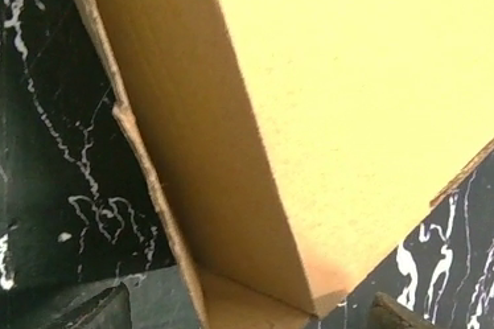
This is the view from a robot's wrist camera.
What's the approach-axis offset to the box at (321, 70) from the fingertips? Answer: About 0.030 metres
Please say whether the box at (321, 70) lies to the right of the robot's hand. Answer yes or no. Answer: Yes
